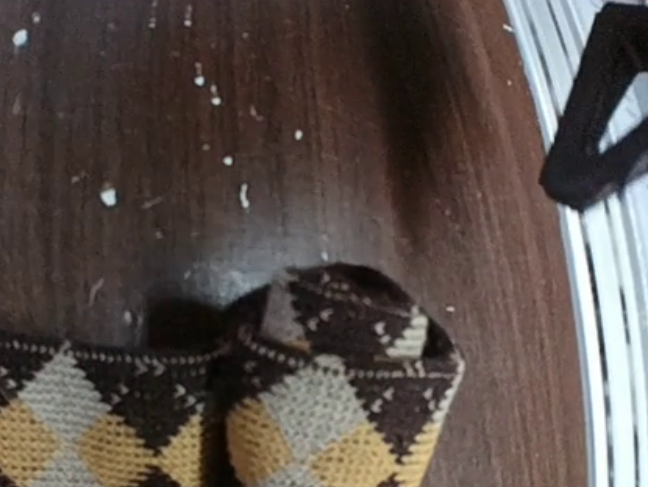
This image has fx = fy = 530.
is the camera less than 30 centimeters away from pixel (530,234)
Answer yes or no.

yes

